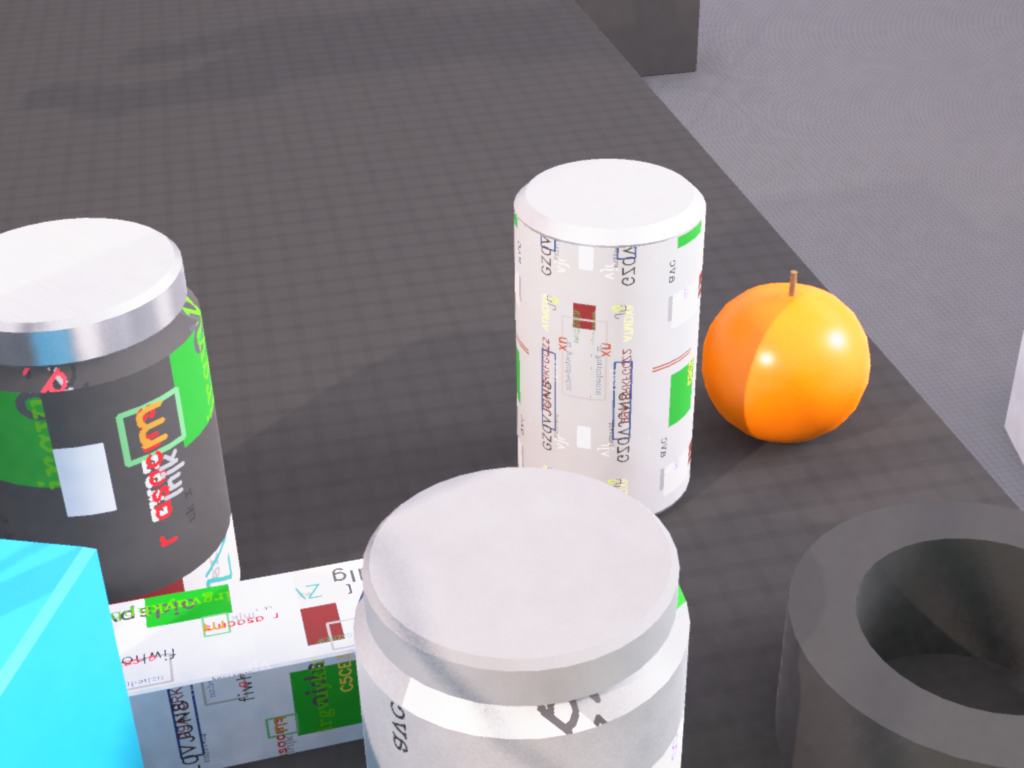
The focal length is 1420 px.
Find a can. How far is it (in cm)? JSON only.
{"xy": [609, 324], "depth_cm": 47.8}
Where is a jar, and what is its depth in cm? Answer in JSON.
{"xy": [521, 628], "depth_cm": 33.4}
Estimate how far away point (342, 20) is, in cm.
104.9
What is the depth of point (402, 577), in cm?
35.0
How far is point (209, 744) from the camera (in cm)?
42.3
